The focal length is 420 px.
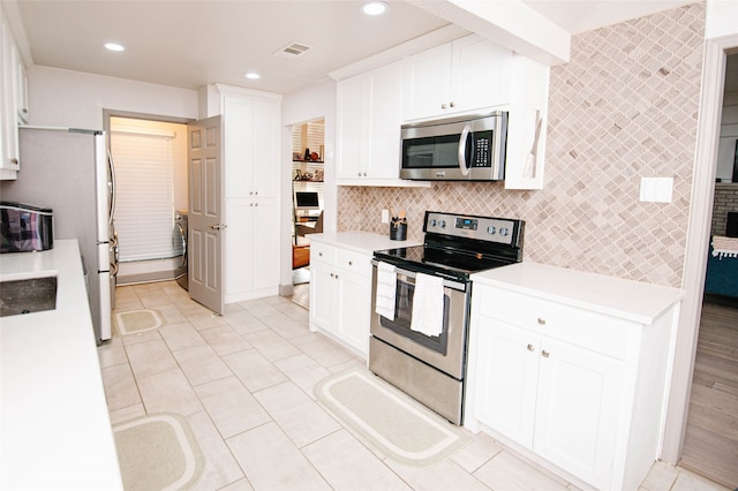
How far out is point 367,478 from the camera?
1.98 m

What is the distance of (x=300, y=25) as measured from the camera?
2738 mm

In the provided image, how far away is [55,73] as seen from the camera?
157 inches

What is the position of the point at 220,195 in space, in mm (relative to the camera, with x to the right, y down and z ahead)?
(-1427, -483, 4074)

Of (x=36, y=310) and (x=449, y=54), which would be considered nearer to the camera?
(x=36, y=310)

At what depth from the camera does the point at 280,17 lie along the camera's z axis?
262 centimetres

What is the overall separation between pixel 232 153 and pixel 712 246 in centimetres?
585

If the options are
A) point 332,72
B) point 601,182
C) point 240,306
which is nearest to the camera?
point 601,182

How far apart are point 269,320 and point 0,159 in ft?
8.16

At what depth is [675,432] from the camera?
2.09m

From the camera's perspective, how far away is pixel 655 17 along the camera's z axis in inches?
82.0

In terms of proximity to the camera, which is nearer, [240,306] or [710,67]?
[710,67]

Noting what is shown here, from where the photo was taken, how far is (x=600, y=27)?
2.25m

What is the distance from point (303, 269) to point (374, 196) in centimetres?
284

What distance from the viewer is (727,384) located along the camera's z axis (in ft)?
9.83

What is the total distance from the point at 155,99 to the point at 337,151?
2268mm

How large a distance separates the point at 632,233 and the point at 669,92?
703 mm

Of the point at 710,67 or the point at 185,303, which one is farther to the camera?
the point at 185,303

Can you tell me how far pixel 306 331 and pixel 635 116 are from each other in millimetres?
2933

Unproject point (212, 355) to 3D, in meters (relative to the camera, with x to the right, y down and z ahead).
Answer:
(-1.22, 0.86, 3.31)

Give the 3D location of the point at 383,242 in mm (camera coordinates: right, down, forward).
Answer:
(114, -23, 3355)

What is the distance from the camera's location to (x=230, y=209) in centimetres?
461

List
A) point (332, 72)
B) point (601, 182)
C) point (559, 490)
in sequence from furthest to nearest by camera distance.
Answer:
point (332, 72) > point (601, 182) > point (559, 490)
